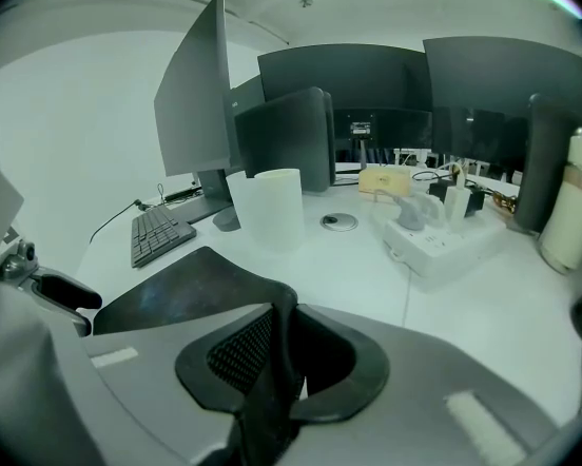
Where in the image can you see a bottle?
[576, 198]

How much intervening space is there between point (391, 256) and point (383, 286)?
5.3 centimetres

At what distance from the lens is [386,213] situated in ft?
0.926

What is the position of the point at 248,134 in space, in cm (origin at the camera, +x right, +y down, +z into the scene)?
(-12.3, -28.8, 40.7)

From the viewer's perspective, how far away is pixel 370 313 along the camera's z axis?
0.125 metres

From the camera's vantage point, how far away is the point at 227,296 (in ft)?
0.488

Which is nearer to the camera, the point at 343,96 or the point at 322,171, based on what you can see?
the point at 322,171

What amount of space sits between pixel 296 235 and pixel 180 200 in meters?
0.606

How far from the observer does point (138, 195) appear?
3.539 feet

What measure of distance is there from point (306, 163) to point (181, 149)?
315 mm

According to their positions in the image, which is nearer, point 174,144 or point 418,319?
point 418,319

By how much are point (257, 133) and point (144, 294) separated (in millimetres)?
439

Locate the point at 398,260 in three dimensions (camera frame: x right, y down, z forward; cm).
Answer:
(13.0, 3.5, 17.3)

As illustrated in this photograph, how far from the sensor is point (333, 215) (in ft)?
0.975

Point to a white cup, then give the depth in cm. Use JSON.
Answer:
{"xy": [266, 209], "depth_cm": 19.6}

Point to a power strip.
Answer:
(445, 241)

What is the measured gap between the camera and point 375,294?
0.141m

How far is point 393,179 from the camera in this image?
0.326 meters

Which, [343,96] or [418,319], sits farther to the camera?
[343,96]

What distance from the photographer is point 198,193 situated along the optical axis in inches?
24.54
